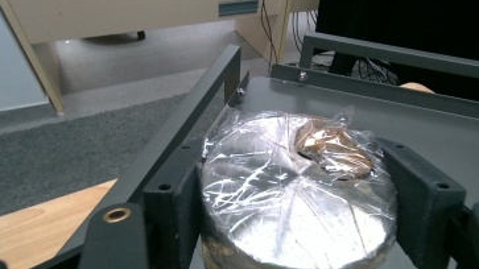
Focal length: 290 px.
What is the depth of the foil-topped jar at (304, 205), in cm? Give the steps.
Real size ≈ 5.2 cm
Edge pixels: (203, 203), (395, 207)
Apparent size = √((395 - 203)² + (207 - 203)²) = 192 px
Depth = focal length × real size / apparent size = 290 × 5.2 / 192 = 7.9 cm
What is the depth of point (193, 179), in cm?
8.1
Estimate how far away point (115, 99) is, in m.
1.473
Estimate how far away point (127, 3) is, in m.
1.210
